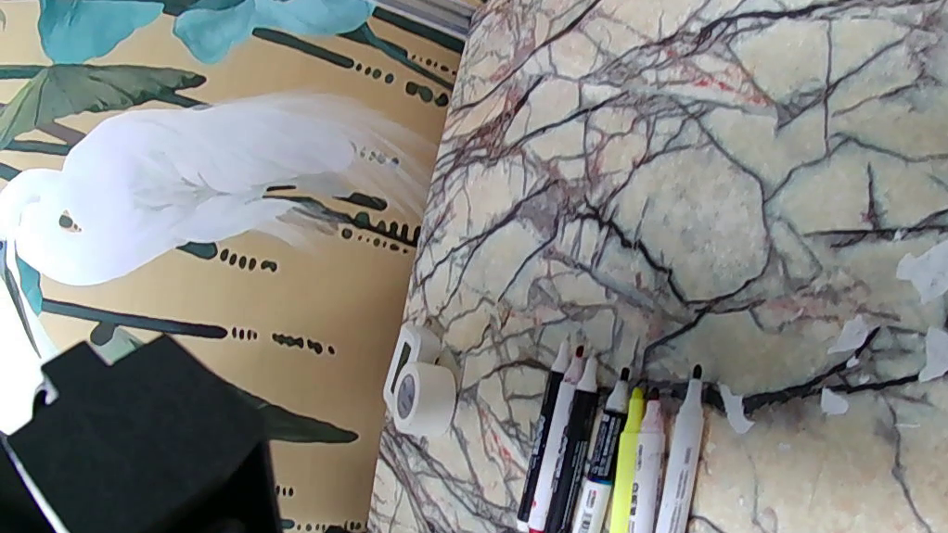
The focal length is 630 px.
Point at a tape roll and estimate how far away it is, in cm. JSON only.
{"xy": [422, 403], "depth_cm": 53.6}
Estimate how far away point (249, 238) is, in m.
0.694
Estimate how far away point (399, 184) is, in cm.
79.5
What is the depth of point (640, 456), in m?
0.319
